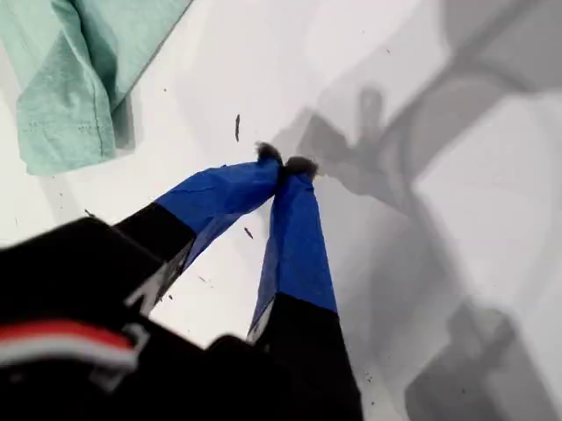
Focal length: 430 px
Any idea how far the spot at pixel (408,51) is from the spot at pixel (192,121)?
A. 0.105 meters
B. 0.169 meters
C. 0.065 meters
A
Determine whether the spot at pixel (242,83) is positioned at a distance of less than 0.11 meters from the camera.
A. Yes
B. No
B
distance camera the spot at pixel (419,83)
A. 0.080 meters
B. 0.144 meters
B
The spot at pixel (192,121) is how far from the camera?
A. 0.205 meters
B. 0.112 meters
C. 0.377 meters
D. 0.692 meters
A
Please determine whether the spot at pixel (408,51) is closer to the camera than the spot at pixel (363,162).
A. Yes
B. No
A
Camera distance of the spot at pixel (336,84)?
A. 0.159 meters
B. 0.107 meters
A
